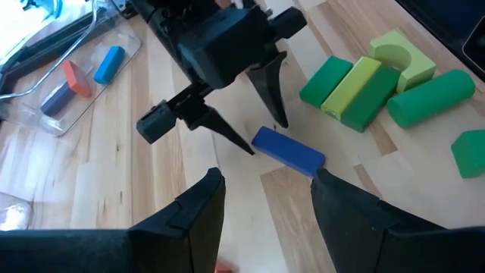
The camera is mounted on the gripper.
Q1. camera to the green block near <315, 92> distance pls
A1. Approximately 27.0 centimeters.

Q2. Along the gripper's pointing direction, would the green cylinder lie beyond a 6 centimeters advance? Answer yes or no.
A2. yes

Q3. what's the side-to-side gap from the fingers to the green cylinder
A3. 15.5 centimeters right, roughly.

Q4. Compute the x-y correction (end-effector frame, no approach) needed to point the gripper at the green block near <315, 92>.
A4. Jog 6.7 centimeters right and 1.2 centimeters up.

